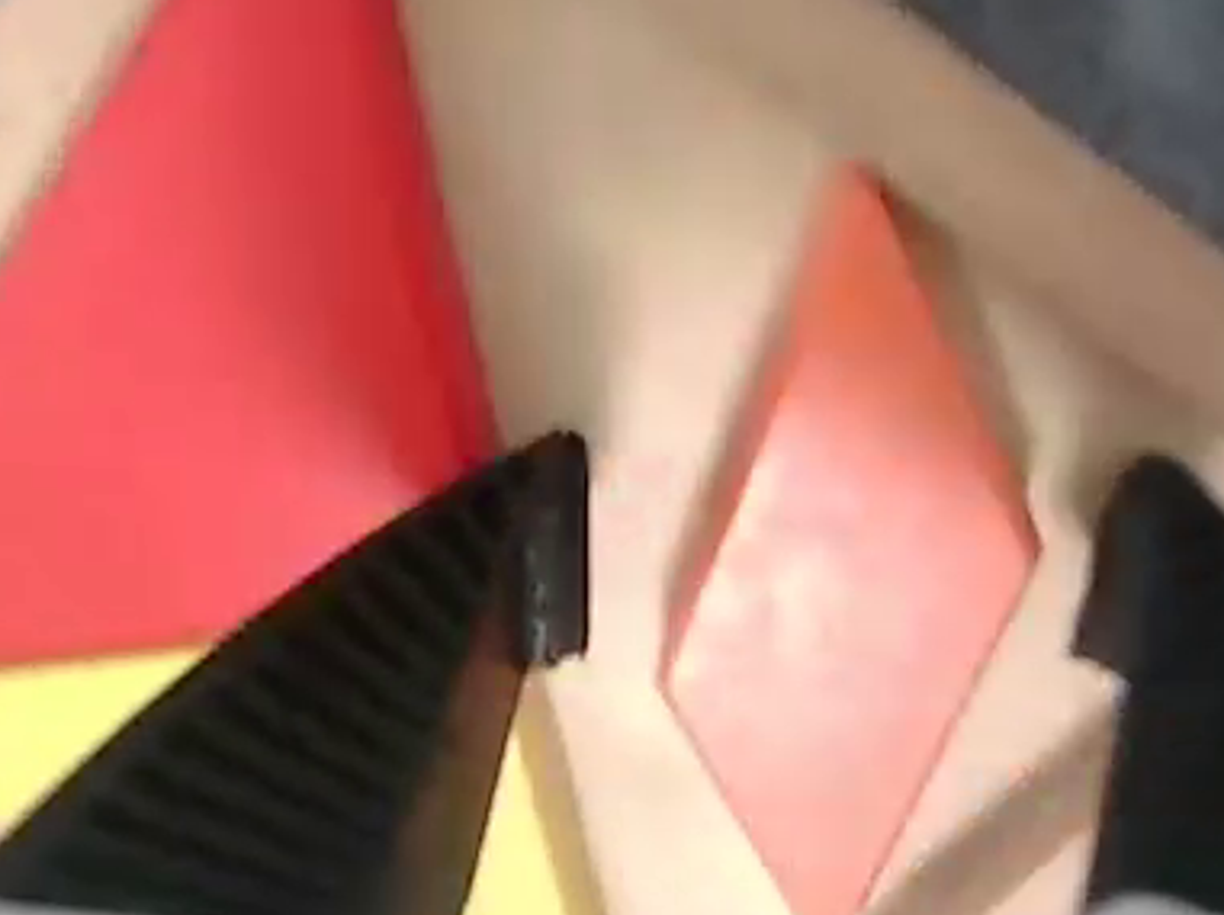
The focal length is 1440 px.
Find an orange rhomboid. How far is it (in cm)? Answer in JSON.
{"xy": [859, 589], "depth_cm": 12.3}
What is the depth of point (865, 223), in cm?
11.2
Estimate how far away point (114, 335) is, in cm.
12.3
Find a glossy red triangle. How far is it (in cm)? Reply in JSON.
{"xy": [168, 319], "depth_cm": 12.2}
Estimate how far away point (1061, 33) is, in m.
0.111
